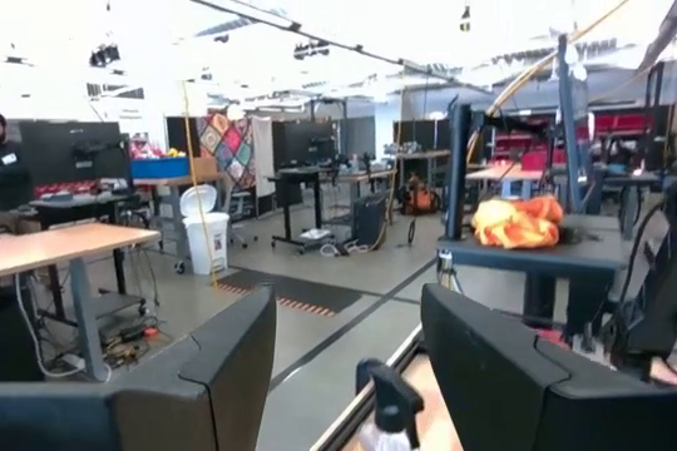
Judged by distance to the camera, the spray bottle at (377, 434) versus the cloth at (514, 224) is closer.
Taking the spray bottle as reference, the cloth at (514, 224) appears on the right side in the photo.
